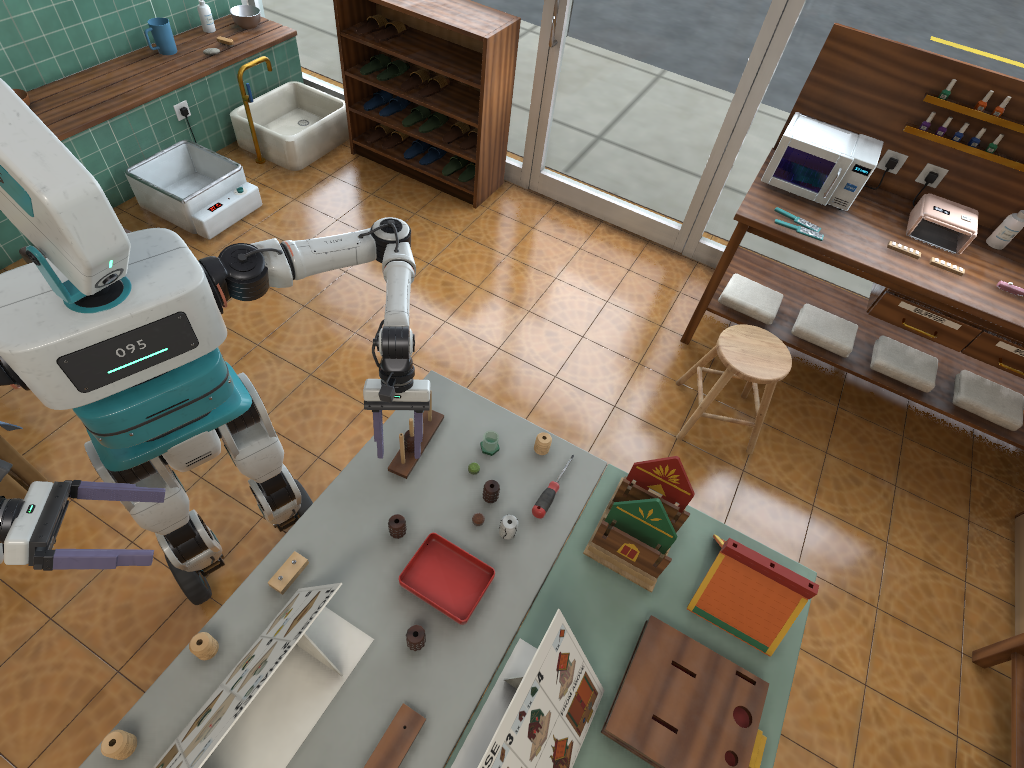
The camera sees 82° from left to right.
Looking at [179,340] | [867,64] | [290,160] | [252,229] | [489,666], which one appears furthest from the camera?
[290,160]

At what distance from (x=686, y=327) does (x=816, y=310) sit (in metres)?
0.588

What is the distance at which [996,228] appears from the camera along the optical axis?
243.2 centimetres

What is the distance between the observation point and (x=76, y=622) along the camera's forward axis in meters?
1.868

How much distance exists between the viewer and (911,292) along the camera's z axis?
2223 mm

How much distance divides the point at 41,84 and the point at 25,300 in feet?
9.181

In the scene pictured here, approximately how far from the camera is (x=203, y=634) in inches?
43.57

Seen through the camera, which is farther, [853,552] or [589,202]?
[589,202]

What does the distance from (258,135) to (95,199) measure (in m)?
2.972

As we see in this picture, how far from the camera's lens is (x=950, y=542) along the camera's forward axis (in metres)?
2.382

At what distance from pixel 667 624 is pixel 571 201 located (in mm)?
2757

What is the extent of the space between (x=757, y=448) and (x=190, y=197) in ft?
9.578

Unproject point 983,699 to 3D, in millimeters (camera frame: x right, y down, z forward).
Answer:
(1614, 1080, 2018)

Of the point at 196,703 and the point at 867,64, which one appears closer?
the point at 196,703

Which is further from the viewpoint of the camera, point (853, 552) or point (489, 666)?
point (853, 552)

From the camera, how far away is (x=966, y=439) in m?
2.727

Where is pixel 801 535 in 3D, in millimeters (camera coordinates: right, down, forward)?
(1145, 599, 2330)

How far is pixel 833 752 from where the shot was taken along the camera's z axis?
1868mm

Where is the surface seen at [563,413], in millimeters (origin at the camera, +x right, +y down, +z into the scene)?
(225, 129, 2575)

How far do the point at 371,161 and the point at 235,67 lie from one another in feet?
2.861

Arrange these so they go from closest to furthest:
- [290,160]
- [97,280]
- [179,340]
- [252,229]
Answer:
[97,280], [179,340], [252,229], [290,160]

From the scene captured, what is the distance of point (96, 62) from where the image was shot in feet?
10.091

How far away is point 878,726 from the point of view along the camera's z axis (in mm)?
1930
